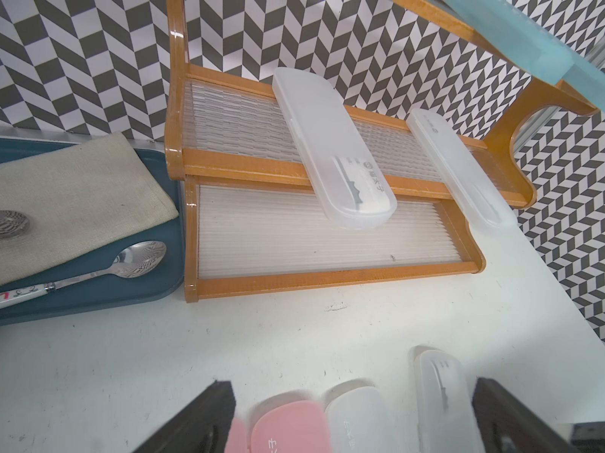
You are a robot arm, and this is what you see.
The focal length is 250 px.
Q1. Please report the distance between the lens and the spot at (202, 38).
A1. 36.6 centimetres

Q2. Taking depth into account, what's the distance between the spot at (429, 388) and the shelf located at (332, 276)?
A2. 19.0 centimetres

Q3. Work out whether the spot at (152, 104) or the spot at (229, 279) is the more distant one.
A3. the spot at (152, 104)

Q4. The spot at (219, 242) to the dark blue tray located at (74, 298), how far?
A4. 14.5 centimetres

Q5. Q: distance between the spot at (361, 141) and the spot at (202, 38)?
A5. 25.5 centimetres

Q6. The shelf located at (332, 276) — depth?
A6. 35.1 centimetres

